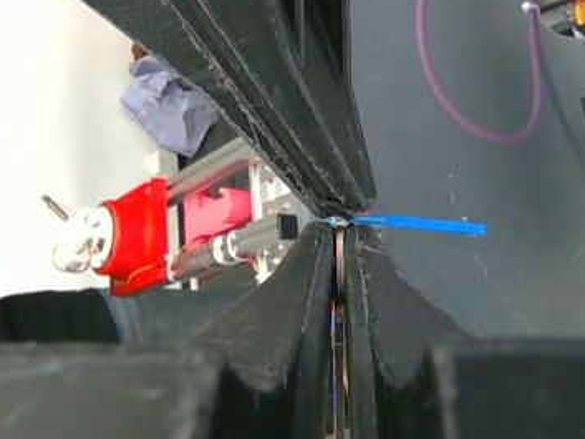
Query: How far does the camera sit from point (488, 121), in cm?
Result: Looks like 58.0 cm.
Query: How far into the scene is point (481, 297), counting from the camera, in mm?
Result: Its depth is about 573 mm.
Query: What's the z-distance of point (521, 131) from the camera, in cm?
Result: It's roughly 55.1 cm from the lens.
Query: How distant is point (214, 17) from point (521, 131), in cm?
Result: I'd say 49.1 cm.
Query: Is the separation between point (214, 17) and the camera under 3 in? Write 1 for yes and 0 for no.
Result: 0
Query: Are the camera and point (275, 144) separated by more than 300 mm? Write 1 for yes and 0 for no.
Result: 0
